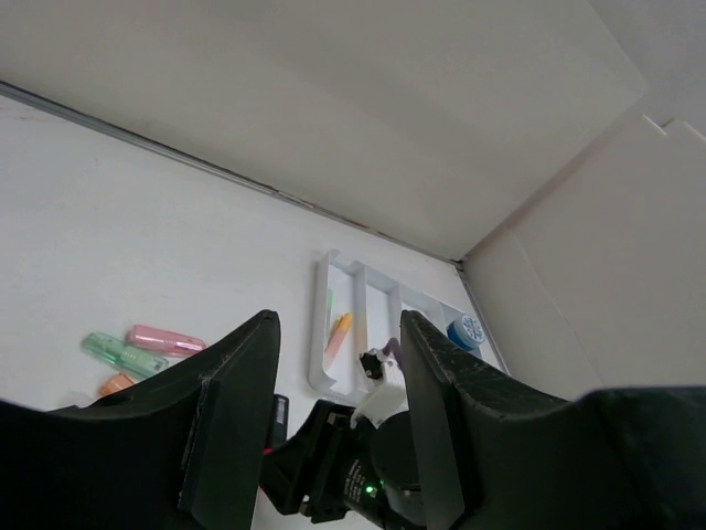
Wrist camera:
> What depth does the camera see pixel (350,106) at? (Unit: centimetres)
73.3 centimetres
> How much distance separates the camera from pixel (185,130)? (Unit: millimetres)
699 millimetres
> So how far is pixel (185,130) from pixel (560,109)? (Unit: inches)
27.5 inches
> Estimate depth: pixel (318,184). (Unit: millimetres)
847 millimetres
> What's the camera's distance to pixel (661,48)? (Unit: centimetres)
78.4 centimetres
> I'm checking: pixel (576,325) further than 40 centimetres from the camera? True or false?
True
